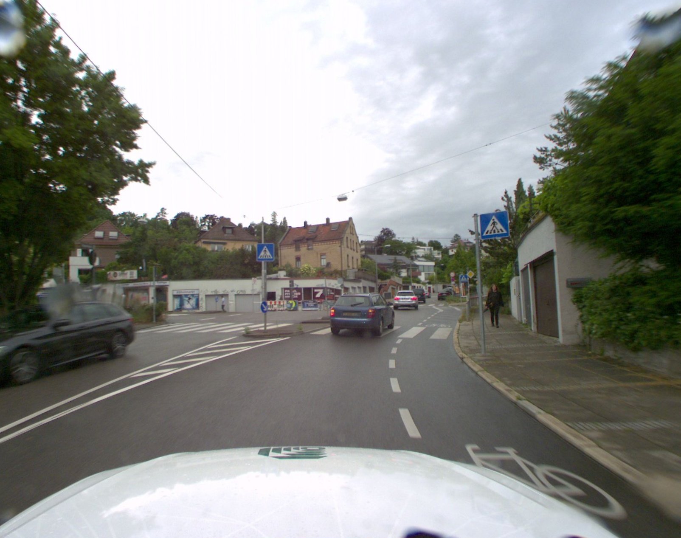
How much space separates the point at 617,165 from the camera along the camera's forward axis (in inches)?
233

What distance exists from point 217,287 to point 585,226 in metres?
38.2

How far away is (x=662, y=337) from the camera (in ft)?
22.0

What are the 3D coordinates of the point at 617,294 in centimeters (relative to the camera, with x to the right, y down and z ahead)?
(477, 47, 798)

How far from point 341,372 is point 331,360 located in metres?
1.39

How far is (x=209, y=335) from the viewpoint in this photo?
46.1ft

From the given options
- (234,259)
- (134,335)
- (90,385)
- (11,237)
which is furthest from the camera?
(234,259)

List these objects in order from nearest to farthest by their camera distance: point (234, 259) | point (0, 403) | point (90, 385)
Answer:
point (0, 403), point (90, 385), point (234, 259)

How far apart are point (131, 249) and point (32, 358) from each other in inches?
1727

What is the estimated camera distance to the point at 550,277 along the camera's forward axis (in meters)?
12.3

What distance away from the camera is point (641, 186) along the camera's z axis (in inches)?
240

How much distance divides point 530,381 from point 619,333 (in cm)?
214

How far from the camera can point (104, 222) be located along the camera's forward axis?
5843 centimetres

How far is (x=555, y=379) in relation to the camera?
6909mm

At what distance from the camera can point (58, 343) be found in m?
7.60

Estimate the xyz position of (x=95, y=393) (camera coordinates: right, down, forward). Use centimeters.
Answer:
(-376, 187, 574)

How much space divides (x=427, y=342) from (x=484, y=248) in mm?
12165

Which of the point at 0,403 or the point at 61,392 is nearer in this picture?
the point at 0,403

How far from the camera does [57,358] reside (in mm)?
7517

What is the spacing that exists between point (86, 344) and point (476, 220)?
938cm

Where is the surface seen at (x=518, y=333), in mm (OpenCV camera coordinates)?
(5460, 2036, 13787)

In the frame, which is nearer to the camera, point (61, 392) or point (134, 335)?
point (61, 392)

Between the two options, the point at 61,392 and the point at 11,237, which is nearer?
the point at 61,392
